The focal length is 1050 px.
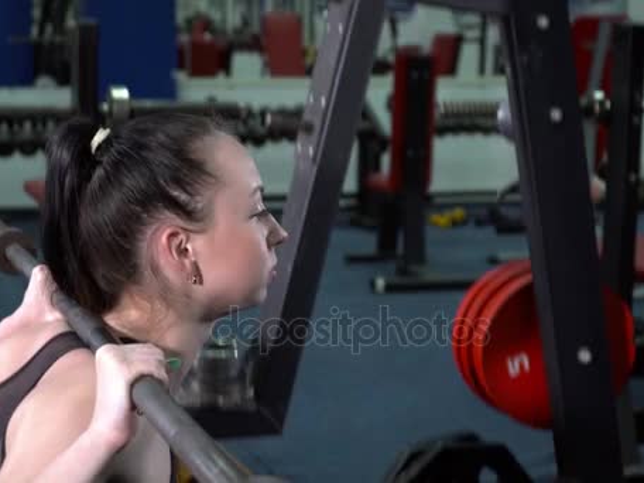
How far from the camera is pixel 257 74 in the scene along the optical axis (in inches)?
354

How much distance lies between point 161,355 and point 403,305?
2.74 meters

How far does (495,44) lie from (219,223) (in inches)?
297

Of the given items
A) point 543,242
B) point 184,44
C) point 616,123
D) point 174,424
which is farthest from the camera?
point 184,44

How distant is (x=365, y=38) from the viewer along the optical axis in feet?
6.16

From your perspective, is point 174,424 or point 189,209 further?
point 189,209

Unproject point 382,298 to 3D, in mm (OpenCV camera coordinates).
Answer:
(206, 196, 3595)

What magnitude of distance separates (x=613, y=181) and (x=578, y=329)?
881 millimetres

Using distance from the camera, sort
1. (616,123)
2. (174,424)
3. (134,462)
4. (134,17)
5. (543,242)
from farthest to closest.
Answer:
(134,17), (616,123), (543,242), (134,462), (174,424)

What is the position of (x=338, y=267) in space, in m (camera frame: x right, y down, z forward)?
(0.06, 0.10, 4.09)

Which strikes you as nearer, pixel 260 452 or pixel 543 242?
pixel 543 242

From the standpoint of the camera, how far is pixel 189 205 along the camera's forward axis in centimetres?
101

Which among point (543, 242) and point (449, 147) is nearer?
point (543, 242)

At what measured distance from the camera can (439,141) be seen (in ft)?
17.8

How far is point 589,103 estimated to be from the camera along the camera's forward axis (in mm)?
2255

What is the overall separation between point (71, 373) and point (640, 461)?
152cm

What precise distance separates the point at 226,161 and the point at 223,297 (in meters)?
0.14

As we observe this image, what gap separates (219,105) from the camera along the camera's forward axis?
8.24 ft

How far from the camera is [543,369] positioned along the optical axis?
1.63 meters

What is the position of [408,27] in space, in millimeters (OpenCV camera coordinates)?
(767, -1890, 9248)

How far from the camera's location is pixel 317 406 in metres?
2.54

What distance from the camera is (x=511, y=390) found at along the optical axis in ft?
5.28

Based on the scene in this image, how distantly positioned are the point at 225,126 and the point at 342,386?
1.64 m
